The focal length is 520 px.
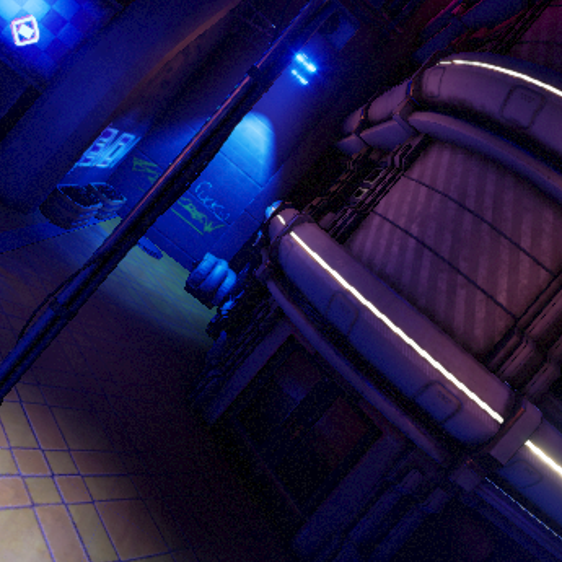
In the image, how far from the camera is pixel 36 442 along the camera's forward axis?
24.4 ft

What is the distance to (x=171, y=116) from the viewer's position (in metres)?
20.4

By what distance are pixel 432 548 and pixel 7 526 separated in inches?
288

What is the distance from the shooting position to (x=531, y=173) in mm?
8380

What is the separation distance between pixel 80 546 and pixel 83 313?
6.00 meters

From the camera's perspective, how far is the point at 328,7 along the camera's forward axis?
3.07 m

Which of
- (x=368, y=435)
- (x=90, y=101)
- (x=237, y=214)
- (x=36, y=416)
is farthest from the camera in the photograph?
(x=237, y=214)

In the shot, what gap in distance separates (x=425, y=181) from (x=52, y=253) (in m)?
9.08

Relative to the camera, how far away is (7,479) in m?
6.59

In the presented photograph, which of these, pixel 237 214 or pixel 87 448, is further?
pixel 237 214

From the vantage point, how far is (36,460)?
717 centimetres

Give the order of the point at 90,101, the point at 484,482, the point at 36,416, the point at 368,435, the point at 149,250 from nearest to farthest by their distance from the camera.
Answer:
1. the point at 36,416
2. the point at 484,482
3. the point at 368,435
4. the point at 90,101
5. the point at 149,250

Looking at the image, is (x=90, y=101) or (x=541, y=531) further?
(x=90, y=101)

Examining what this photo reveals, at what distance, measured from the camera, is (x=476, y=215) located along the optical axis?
29.9 feet

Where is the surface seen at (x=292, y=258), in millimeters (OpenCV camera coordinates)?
(272, -479, 10201)

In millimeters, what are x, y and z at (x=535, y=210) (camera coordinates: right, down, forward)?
(4512, -1252, 8780)

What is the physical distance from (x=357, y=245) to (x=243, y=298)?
6533 millimetres

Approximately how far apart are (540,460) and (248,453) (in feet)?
17.9

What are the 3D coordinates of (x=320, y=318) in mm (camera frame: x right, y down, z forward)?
(761, 653, 9555)

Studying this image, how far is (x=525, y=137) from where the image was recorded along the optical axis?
8520 millimetres

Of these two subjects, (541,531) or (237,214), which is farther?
(237,214)

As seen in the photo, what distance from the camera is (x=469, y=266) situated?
9019 millimetres

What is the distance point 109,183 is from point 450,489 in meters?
16.9
